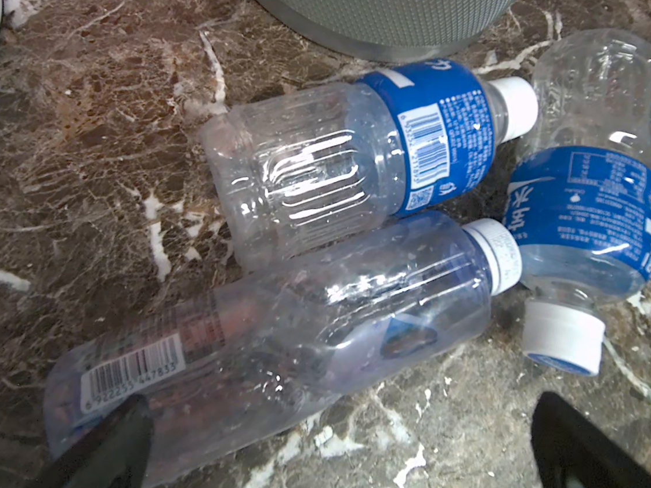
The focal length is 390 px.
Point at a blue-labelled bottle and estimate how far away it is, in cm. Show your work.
Pixel: (583, 186)
Edges: (577, 372), (586, 30)
Span in pixels = √((586 − 577)² + (372 − 30)²) = 342 px
Real span ≈ 15.9 cm
Depth = focal length × real span / span in pixels = 390 × 15.9 / 342 = 18.1 cm
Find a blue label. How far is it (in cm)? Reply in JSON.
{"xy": [433, 94], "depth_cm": 16.3}
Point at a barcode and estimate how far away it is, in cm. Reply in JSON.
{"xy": [147, 365], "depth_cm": 12.1}
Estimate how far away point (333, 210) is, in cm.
15.2
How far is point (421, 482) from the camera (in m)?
0.18
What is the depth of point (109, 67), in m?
0.21
